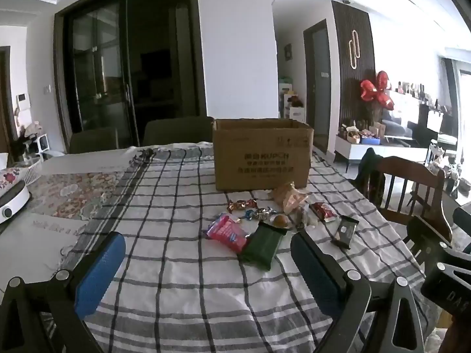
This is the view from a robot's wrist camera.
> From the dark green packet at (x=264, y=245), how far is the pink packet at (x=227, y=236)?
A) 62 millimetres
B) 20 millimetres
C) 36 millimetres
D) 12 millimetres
A
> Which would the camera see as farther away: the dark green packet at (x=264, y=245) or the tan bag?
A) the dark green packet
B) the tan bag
B
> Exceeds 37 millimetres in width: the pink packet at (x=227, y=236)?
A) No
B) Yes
B
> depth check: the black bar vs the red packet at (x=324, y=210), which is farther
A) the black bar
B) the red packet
B
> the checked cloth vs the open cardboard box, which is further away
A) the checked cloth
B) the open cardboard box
B
